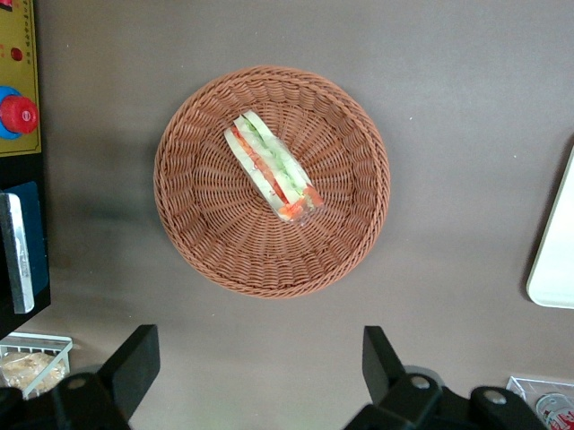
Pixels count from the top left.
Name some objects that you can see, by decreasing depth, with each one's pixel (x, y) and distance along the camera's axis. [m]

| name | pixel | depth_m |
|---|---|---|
| white plastic basket | [59, 347] | 0.561 |
| bread in plastic bag | [19, 370] | 0.544 |
| brown wicker basket | [210, 210] | 0.486 |
| wrapped sandwich | [271, 167] | 0.378 |

